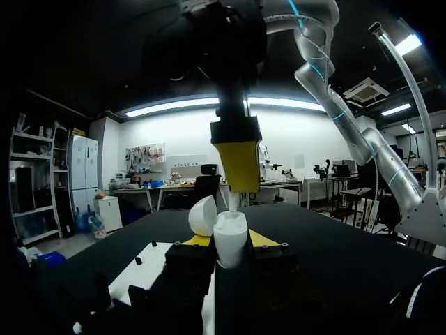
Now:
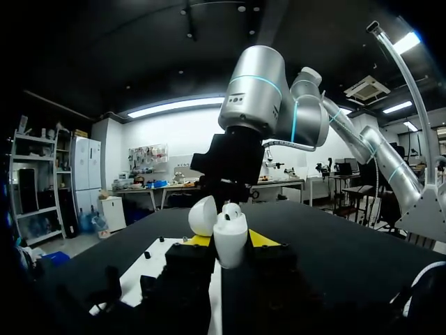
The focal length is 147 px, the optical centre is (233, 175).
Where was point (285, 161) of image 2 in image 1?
[282, 162]
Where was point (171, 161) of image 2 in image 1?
[168, 161]
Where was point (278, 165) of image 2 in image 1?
[275, 166]
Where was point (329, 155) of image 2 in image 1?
[327, 156]
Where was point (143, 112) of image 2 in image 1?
[141, 111]
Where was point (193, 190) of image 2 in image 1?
[189, 191]
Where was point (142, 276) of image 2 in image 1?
[130, 286]
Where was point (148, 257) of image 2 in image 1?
[139, 263]
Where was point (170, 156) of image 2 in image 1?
[167, 156]
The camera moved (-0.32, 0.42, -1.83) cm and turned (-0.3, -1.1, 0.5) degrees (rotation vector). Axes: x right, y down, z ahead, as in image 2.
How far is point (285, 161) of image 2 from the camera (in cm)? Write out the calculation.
Same point in image 1: (282, 162)
Lens distortion: small
Without the rotation = (282, 162) rotated by (0.3, 1.1, -0.5) degrees = (285, 161)
Parallax in x = 285 - 285 = 0 px, too small to triangulate
Depth by eye ≈ 304.5 cm
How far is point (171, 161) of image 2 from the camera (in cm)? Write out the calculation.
Same point in image 1: (168, 161)
Lens distortion: too large to triangulate
Depth by eye ≈ 306.0 cm
